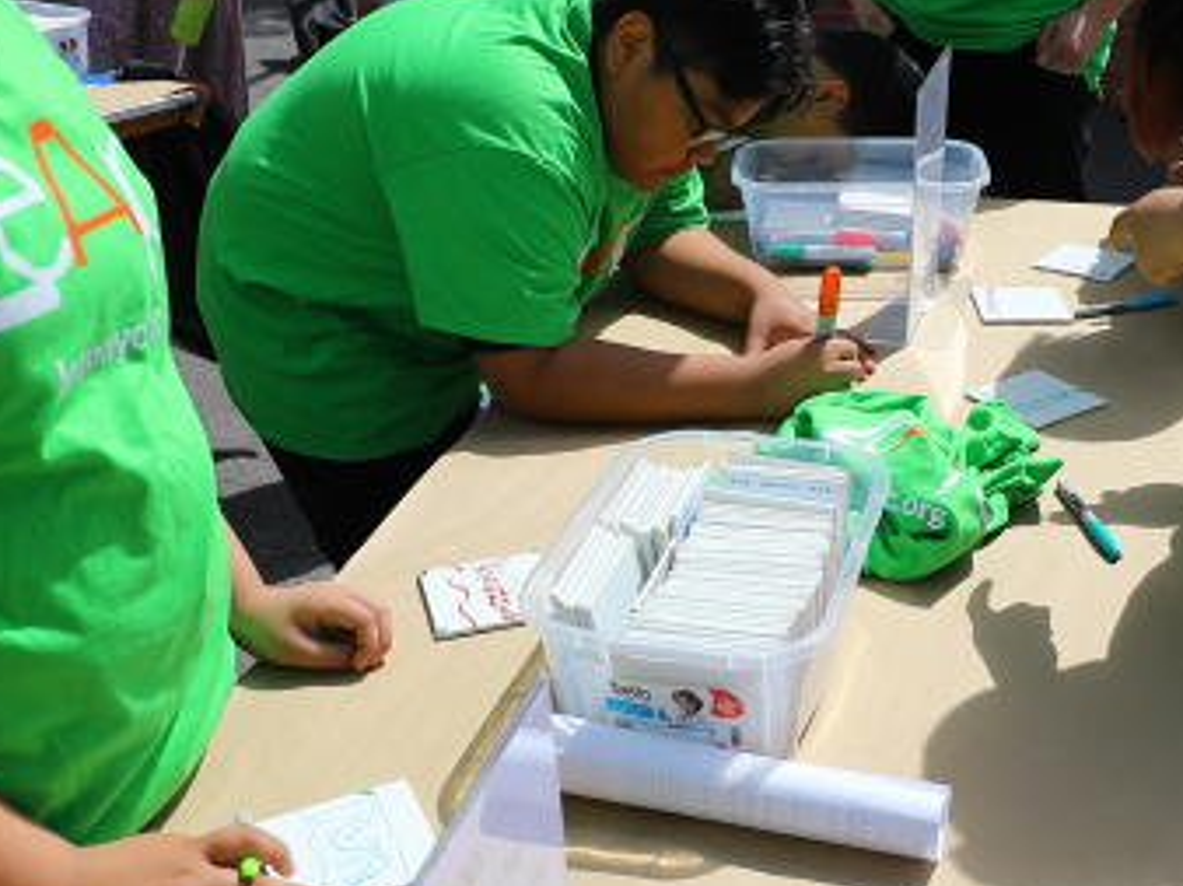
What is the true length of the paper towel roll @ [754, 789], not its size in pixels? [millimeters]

243 mm

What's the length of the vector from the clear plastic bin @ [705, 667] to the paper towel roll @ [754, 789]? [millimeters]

82 mm

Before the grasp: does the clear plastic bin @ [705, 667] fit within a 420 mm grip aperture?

Yes

